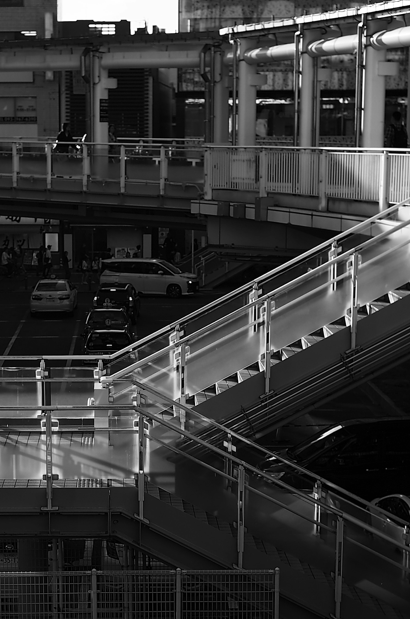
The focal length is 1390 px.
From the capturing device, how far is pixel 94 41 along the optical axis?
41.7 metres

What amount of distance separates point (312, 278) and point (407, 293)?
1.19m

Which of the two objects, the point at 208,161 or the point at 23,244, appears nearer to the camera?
the point at 208,161

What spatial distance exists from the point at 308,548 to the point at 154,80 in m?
56.9

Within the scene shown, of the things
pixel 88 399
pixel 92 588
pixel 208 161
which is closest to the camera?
pixel 92 588

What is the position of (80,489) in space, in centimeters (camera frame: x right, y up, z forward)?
(-126, -183, 1395)

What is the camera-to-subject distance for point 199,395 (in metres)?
16.8

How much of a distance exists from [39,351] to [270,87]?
28.2 metres

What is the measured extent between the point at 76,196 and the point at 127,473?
67.3ft

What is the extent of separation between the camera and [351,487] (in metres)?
22.6

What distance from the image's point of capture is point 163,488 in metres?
14.1

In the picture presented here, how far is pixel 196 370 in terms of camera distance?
17.0 metres

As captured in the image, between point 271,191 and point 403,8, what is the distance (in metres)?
4.46

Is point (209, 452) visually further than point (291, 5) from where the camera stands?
No

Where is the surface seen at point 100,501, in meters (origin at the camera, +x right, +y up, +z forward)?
(-1.05, -1.94, 13.95)

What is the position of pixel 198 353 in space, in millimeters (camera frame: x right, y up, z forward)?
(-83, -538, 16995)

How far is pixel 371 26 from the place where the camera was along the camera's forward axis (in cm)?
2836

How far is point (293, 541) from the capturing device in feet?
47.2

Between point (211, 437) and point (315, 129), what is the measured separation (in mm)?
19615

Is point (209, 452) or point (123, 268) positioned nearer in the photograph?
point (209, 452)

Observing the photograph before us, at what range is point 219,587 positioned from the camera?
1376cm

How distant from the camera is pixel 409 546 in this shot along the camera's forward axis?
46.5ft

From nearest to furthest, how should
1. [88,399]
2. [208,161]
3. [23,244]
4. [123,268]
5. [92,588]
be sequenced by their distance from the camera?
[92,588], [88,399], [208,161], [123,268], [23,244]
